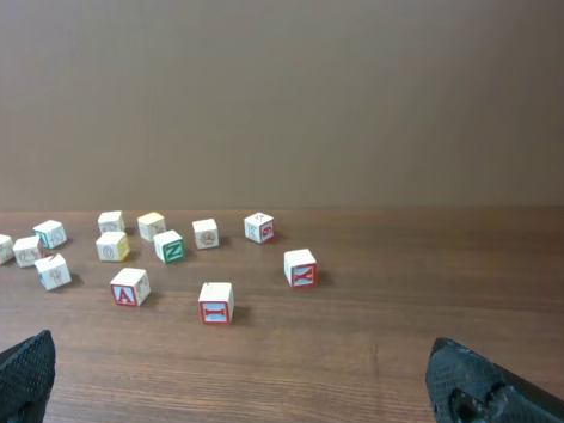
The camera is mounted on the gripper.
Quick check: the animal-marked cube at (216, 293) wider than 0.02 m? yes
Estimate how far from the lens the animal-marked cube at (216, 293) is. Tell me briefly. The animal-marked cube at (216, 293) lies at roughly 0.384 m from the camera.
